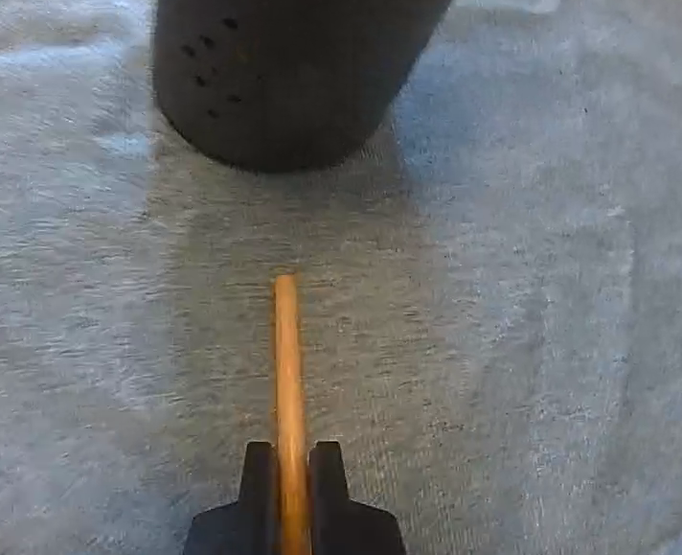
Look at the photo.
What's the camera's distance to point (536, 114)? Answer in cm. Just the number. 21
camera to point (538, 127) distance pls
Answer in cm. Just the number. 20
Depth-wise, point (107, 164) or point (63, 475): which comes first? point (63, 475)
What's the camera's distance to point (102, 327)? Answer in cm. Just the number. 13
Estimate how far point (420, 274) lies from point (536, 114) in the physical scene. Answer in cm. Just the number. 9
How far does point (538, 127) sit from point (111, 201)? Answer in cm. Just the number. 15
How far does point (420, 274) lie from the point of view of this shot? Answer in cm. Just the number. 16
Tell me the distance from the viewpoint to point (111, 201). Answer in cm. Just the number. 15
